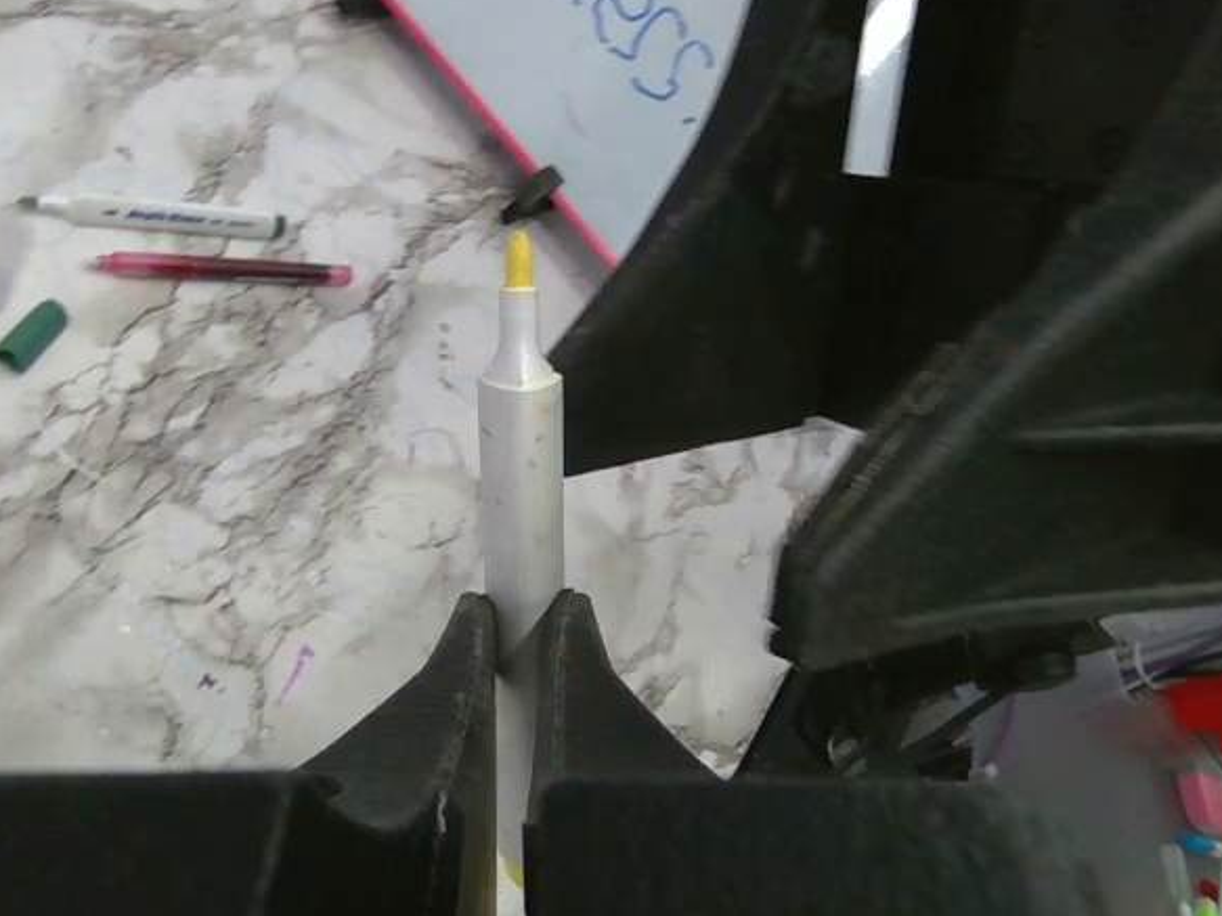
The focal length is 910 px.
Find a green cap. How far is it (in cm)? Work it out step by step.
Pixel: (38, 330)
Opposite edges: (5, 363), (62, 306)
Span in pixels = sqrt((62 - 5)^2 + (363 - 306)^2) = 81 px
True span: about 3.1 cm
Depth = focal length * true span / span in pixels = 910 * 3.1 / 81 = 34.8 cm
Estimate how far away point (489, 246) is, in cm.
52.6
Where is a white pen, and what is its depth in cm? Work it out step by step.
Pixel: (86, 210)
Opposite edges: (17, 204), (286, 227)
Span in pixels = sqrt((286 - 17)^2 + (227 - 204)^2) = 270 px
True span: about 11.1 cm
Depth = focal length * true span / span in pixels = 910 * 11.1 / 270 = 37.4 cm
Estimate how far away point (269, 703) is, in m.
0.343
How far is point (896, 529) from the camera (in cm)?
10.0
